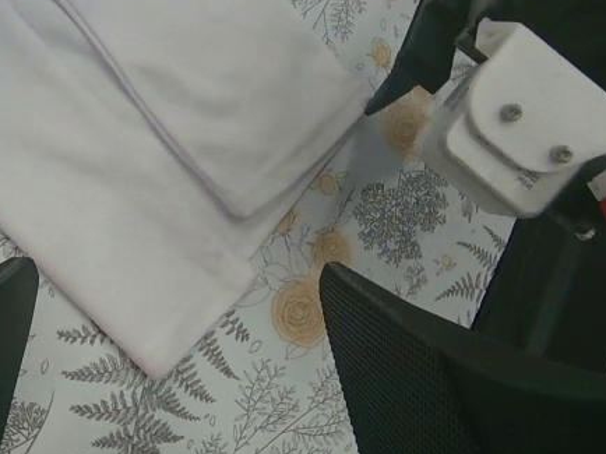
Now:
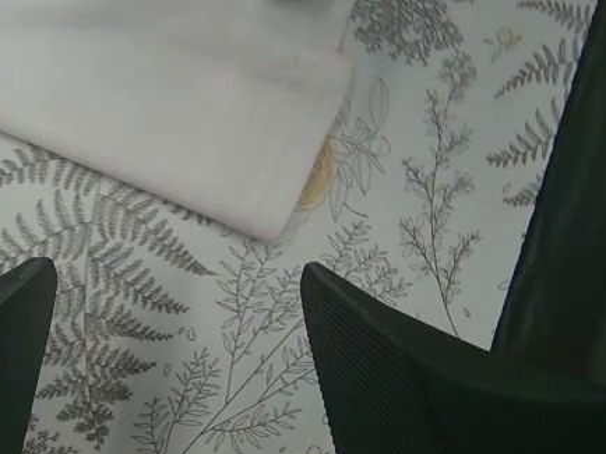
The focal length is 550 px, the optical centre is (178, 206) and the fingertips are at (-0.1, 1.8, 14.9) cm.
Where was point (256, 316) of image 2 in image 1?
[259, 417]
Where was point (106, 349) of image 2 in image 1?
[152, 418]
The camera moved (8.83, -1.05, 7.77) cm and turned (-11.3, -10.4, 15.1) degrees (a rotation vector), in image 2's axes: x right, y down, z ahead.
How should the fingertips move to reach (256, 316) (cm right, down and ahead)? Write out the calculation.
In image 1: (259, 417)
Lens distortion: small
With the camera's turn undone = (259, 417) rotated by (11.3, 10.4, -15.1) degrees = (396, 267)
Disparity in x = 396 - 256 = 140 px
Pixels from centre = 396 - 178 = 218 px
Depth = (focal length × move right - pixels from centre × move ahead) / disparity = (550 × 8.83 - 218 × 7.77) / 140 = (4856.5 - 1693.86) / 140 = 3162.64 / 140 = 22.6 cm
Right of the camera = (x - centre x) × depth / focal length = (256 - 178) × 22.6 / 550 = 3.2 cm
Down from the camera = (y - centre y) × depth / focal length = (316 - 206) × 22.6 / 550 = 4.5 cm
Offset = (right, down, depth) - fingertips = (3.2, 4.5, 22.6) - (-0.1, 1.8, 14.9) = (3.3, 2.7, 7.7) cm
Between the fingers? no
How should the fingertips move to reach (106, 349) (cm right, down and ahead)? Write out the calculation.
In image 1: (152, 418)
Lens distortion: small
With the camera's turn undone = (152, 418) rotated by (11.3, 10.4, -15.1) degrees = (291, 291)
Disparity in x = 291 - 106 = 185 px
Pixels from centre = 291 - 178 = 113 px
Depth = (focal length × move right - pixels from centre × move ahead) / disparity = (550 × 8.83 - 113 × 7.77) / 185 = (4856.5 - 878.01) / 185 = 3978.49 / 185 = 21.5 cm
Right of the camera = (x - centre x) × depth / focal length = (106 - 178) × 21.5 / 550 = -2.8 cm
Down from the camera = (y - centre y) × depth / focal length = (349 - 206) × 21.5 / 550 = 5.6 cm
Offset = (right, down, depth) - fingertips = (-2.8, 5.6, 21.5) - (-0.1, 1.8, 14.9) = (-2.7, 3.8, 6.6) cm
Between the fingers? no
